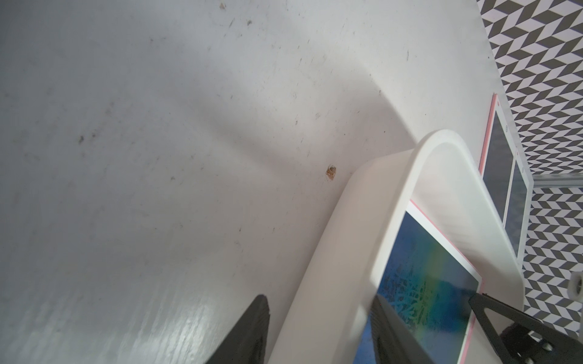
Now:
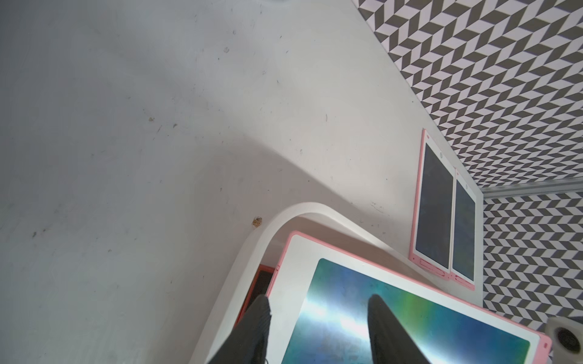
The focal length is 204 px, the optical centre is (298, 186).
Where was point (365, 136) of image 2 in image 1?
[440, 90]
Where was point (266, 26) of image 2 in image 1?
out of view
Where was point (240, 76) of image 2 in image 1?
out of view
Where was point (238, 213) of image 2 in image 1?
[315, 155]
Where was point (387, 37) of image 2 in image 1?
out of view
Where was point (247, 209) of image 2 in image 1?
[325, 152]
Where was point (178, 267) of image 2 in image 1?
[252, 210]
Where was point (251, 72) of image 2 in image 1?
out of view
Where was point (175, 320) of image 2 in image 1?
[247, 274]
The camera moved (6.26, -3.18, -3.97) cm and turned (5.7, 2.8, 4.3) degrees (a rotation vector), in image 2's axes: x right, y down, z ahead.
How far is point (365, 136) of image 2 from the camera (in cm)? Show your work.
Same point in image 1: (440, 90)
Lens distortion: small
Corrected for the turn = (440, 90) rotated by (-5.7, -2.8, -4.3) degrees = (414, 107)
Shift in x = 414 − 365 = 49 px
Pixels from centre = 414 − 298 = 116 px
Depth = (focal length × move right − pixels from centre × move ahead) / shift = (204 × 6.26 − 116 × (-3.97)) / 49 = (1277.04 − (-460.52)) / 49 = 1737.56 / 49 = 35.5 cm
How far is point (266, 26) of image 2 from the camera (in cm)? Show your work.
Same point in image 1: out of view, so can't triangulate
Depth by eye ≈ 24.8 cm
